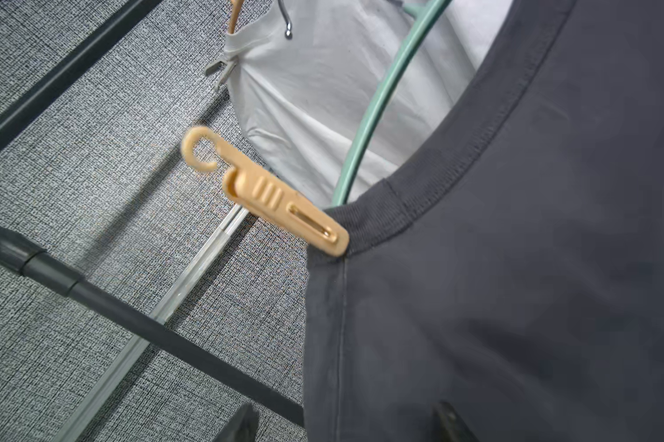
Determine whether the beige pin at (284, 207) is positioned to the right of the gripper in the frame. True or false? false
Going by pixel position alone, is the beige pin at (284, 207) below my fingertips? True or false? False.
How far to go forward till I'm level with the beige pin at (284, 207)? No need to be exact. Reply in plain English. Something like 28 mm.
